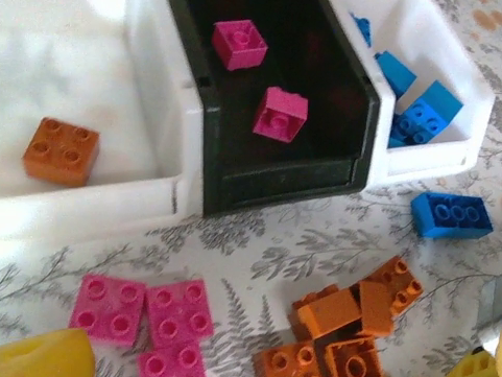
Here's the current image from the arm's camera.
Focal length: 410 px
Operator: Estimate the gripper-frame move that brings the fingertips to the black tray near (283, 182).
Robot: 0.2 inches left, 1.2 inches down, 6.5 inches forward.
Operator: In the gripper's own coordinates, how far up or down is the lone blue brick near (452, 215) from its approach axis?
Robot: 3.3 inches down.
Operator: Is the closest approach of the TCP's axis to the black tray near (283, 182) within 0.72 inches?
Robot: No.
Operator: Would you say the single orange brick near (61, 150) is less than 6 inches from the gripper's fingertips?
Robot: No.
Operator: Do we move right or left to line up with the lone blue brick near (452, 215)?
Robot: Right.
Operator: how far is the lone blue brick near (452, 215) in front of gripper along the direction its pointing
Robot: 8.5 inches.
